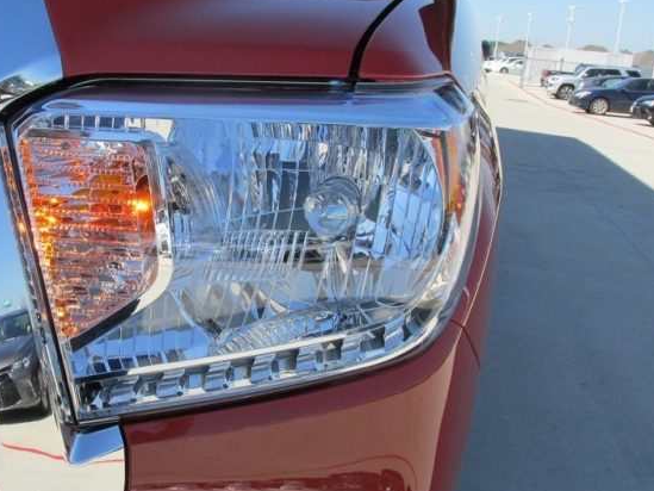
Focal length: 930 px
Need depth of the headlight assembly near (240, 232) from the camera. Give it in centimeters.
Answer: Roughly 87.7 centimeters.
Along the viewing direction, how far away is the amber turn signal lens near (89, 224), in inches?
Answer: I'd say 33.2 inches.
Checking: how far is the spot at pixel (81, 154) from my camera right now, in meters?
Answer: It's 0.834 meters away.
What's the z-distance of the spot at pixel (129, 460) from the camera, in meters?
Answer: Close to 0.833 meters.
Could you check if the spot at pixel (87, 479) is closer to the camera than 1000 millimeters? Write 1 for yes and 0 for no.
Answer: 1
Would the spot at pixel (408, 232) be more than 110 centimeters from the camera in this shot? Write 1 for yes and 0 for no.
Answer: 0
